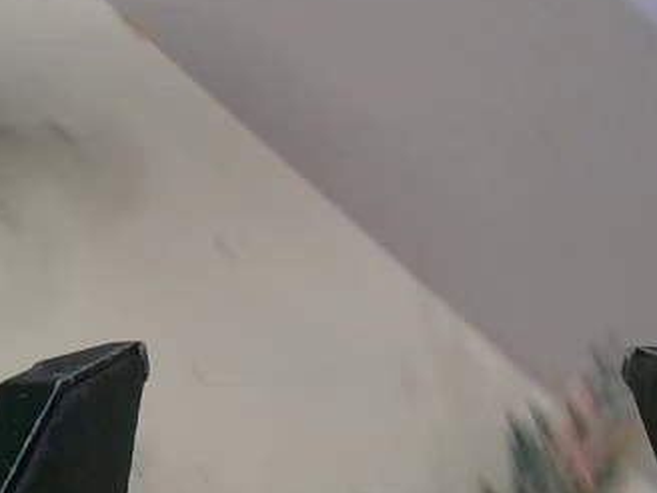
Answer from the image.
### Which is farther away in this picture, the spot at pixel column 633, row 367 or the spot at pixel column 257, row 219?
The spot at pixel column 257, row 219

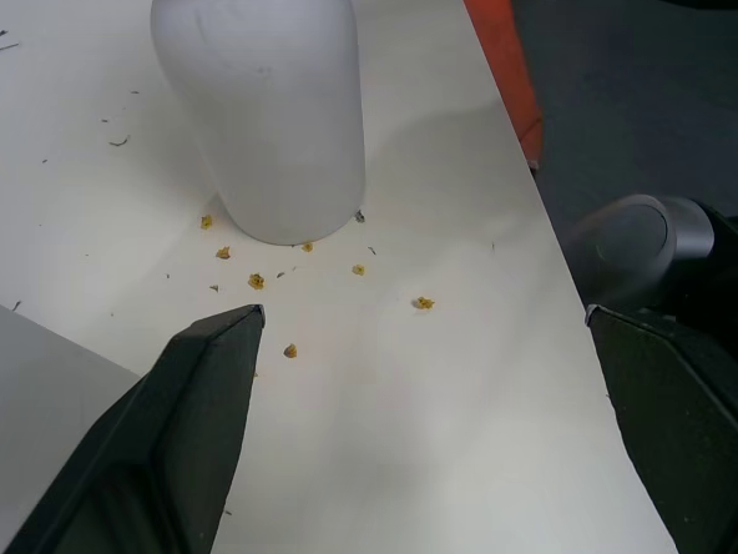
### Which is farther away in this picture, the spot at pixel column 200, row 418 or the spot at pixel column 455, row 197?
The spot at pixel column 455, row 197

